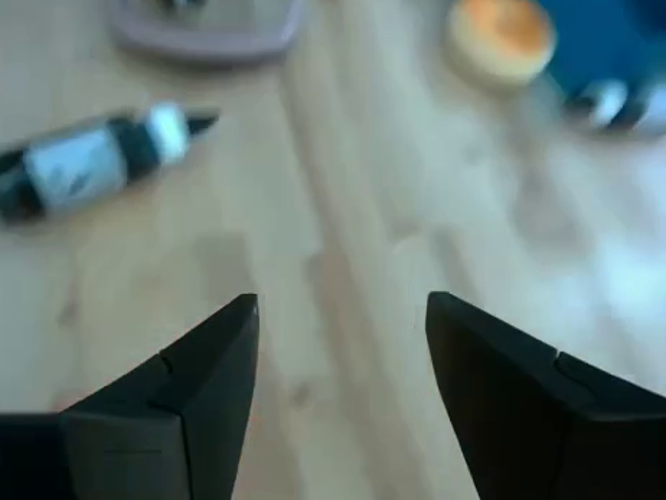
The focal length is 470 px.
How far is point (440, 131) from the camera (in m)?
0.329
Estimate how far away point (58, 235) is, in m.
0.238
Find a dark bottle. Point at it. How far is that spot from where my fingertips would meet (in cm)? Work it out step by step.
Where the fingertips would meet: at (354, 318), depth ≈ 10.9 cm
Dark bottle: at (46, 176), depth ≈ 21.4 cm
Ahead = object depth − fingertip depth = 21.4 − 10.9 = 10.5 cm
Right of the fingertips ≈ -13.1 cm
Down from the fingertips ≈ -4.7 cm
Total distance = √(ahead² + right² + down²) = √(10.5² + (-13.1)² + (-4.7)²) = 17.4 cm
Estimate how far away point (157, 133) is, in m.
0.240
